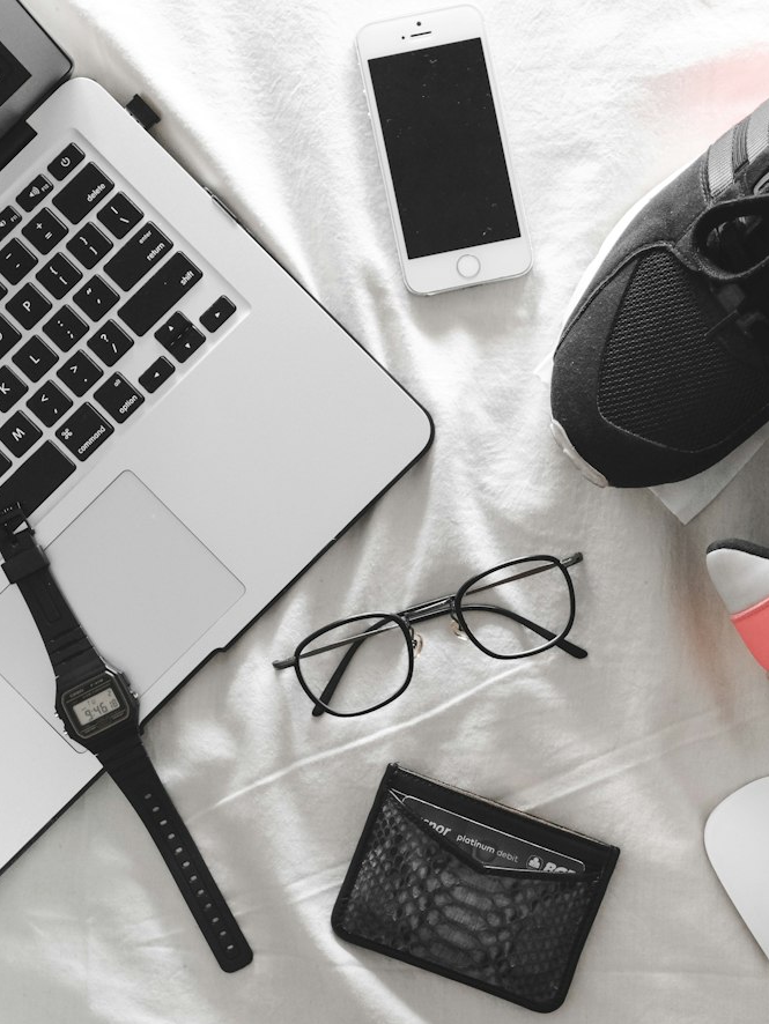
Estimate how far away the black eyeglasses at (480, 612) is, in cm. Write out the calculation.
Edge pixels: (275, 669), (575, 589)
Physical size across the view: about 20.3 cm
Apparent size = sqrt((575 - 275)^2 + (669 - 589)^2) = 310 px
Focal length: about 1050 px
Depth = focal length * physical size / apparent size = 1050 * 20.3 / 310 = 68.8 cm
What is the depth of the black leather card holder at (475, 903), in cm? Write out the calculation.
Edge pixels: (356, 845), (589, 933)
Physical size across the view: about 15.9 cm
Apparent size = sqrt((589 - 356)^2 + (933 - 845)^2) = 249 px
Depth = focal length * physical size / apparent size = 1050 * 15.9 / 249 = 67.0 cm
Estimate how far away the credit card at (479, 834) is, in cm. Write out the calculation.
Edge pixels: (395, 798), (584, 872)
Physical size across the view: about 13.0 cm
Apparent size = sqrt((584 - 395)^2 + (872 - 798)^2) = 203 px
Depth = focal length * physical size / apparent size = 1050 * 13.0 / 203 = 67.2 cm
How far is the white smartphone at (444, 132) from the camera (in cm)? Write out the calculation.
Edge pixels: (415, 14), (471, 287)
Physical size across the view: about 17.8 cm
Apparent size = sqrt((471 - 415)^2 + (287 - 14)^2) = 279 px
Depth = focal length * physical size / apparent size = 1050 * 17.8 / 279 = 67.0 cm
